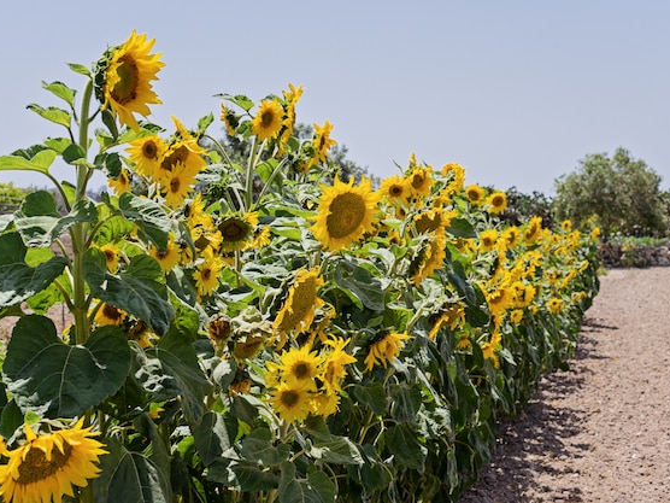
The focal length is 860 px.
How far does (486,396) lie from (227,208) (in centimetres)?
214

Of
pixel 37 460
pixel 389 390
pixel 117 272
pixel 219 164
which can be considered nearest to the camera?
pixel 37 460

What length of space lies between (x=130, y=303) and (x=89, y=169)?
0.27m

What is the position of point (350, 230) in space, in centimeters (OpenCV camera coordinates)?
(4, -5, 210)

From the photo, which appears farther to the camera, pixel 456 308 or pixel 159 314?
pixel 456 308

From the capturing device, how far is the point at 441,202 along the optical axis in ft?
11.2

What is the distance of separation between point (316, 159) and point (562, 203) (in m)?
25.6

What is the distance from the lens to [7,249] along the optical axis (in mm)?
1447

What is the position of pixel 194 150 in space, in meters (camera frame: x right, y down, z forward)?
(-0.32, -0.23, 1.94)

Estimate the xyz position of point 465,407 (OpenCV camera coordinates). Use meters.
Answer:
(0.54, 0.64, 3.51)

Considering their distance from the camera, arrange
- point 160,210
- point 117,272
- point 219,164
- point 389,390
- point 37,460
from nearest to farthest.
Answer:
point 37,460, point 160,210, point 117,272, point 389,390, point 219,164

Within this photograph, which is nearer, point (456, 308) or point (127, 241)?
point (127, 241)

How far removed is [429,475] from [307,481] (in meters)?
1.54

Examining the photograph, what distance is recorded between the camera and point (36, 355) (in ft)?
4.66

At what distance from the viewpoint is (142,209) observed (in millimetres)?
1499

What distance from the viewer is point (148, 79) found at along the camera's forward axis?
1.52 m

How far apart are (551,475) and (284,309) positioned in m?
3.20

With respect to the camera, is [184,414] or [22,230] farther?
[184,414]

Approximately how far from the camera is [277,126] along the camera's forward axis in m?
3.07

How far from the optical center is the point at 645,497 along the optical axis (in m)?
4.26

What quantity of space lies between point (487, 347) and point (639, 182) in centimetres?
2497

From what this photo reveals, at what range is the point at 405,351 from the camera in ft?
8.62

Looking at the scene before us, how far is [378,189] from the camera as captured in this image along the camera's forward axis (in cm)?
291
